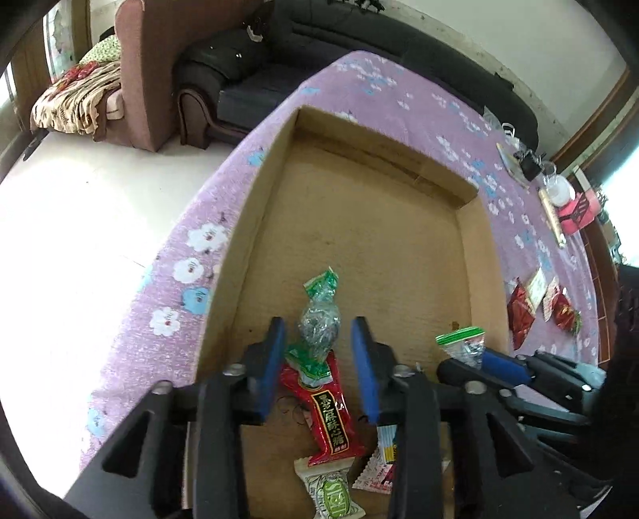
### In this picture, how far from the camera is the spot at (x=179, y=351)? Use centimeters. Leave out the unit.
11.3

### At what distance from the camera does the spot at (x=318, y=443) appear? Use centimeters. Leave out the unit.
10.1

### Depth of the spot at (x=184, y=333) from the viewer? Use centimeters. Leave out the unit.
11.9

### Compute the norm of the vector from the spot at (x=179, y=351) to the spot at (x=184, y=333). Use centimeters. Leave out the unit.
1.1

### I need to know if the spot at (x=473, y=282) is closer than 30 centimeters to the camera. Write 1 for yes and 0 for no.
1

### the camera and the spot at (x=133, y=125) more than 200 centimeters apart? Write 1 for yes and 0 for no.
0

